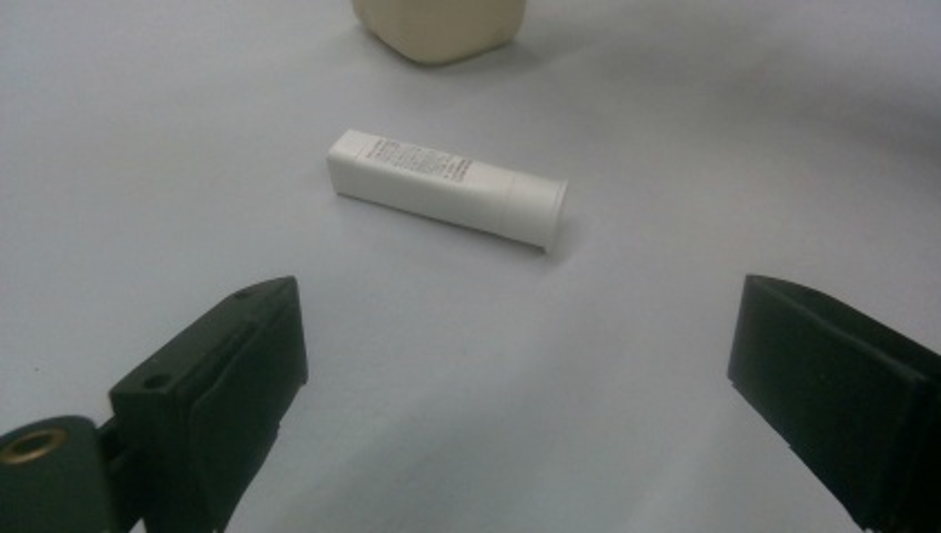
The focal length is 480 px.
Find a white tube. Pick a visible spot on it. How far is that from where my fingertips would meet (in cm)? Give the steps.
Where the fingertips would meet: pixel (512, 298), depth ~ 11.4 cm
White tube: pixel (447, 187), depth ~ 17.1 cm
Forward = object depth - fingertip depth = 17.1 - 11.4 = 5.7 cm
Right of the fingertips ~ -1.8 cm
Down from the fingertips ~ -3.6 cm
Distance = sqrt(forward**2 + right**2 + down**2) = sqrt(5.7**2 + (-1.8)**2 + (-3.6)**2) = 7.0 cm
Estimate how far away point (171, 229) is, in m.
0.175
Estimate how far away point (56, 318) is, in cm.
14.9
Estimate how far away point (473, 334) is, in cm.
15.6
